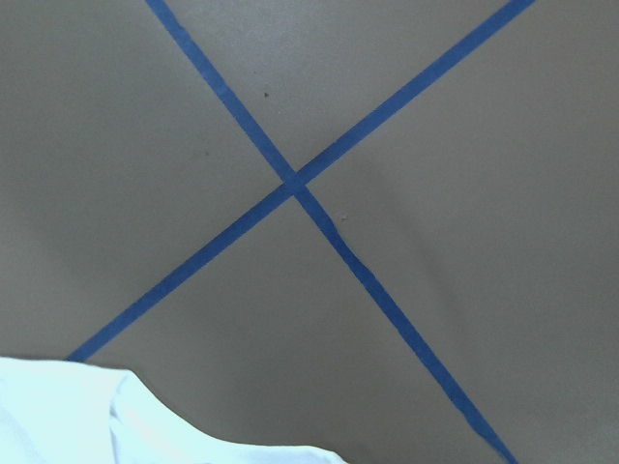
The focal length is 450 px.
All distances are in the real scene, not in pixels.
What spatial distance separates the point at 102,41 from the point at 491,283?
0.302 meters

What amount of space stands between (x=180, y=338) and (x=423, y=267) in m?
0.166

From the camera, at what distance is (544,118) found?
0.273 meters

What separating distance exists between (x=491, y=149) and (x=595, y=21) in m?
0.098

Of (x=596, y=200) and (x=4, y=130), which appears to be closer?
(x=596, y=200)

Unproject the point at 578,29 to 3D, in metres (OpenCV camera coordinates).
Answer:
(0.163, -0.123, 0.271)

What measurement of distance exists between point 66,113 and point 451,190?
0.263 metres

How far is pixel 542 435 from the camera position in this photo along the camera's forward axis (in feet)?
0.900

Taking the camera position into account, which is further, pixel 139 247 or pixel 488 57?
pixel 139 247

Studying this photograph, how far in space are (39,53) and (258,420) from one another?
291 millimetres

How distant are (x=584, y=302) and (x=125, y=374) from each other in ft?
0.974

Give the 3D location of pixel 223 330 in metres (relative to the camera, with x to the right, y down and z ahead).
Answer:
(-0.057, 0.066, 0.295)

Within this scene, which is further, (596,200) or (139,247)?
(139,247)

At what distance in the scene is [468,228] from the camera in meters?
0.278

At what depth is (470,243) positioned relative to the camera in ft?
0.913

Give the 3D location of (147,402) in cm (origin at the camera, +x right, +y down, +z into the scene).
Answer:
(-10.9, 11.5, 29.7)

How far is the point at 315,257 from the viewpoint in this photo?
0.288 metres

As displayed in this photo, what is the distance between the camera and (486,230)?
0.909 feet

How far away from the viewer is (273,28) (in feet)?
0.953

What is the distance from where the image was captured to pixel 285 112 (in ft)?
0.951

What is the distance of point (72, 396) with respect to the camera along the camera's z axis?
30.2cm
